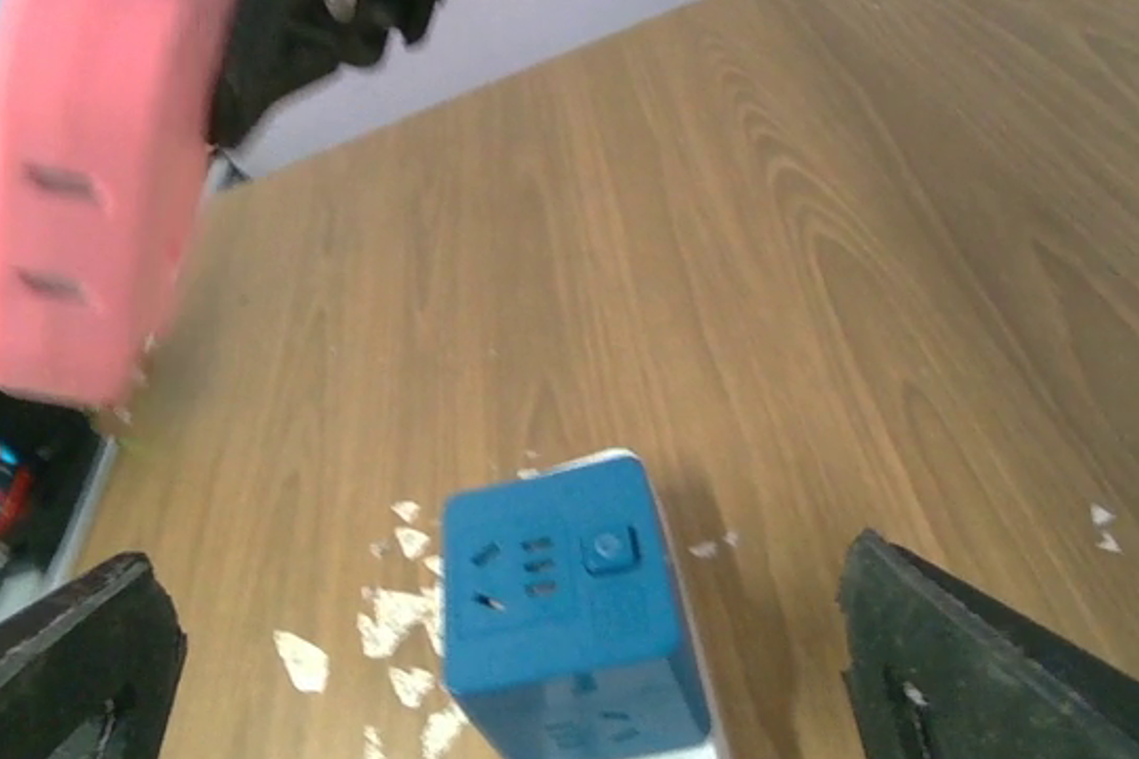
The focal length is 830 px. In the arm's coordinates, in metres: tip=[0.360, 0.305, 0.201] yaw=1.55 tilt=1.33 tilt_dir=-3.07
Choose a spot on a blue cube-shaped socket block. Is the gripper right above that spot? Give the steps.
Blue cube-shaped socket block: pixel (570, 648)
Where the gripper would land: below the image
Error right in the image ≈ -0.022 m
Error up in the image ≈ 0.044 m
Image right, in the arm's axes = (cos(yaw), sin(yaw)) = (cos(1.55), sin(1.55)) = (0.021, 1.000)
Image up, in the arm's axes = (-sin(yaw), cos(yaw)) = (-1.000, 0.021)
Move = error right × image right + error up × image up = -0.022 × (0.021, 1.000) + 0.044 × (-1.000, 0.021) = (-0.044, -0.021) m
New position = tip + move = (0.360, 0.305) + (-0.044, -0.021) = (0.316, 0.284) m
Length of the move = √((-0.044)² + (-0.021)²) = 0.049 m
Lined up (within 0.02 m)? 0.049 ≥ 0.02, so no
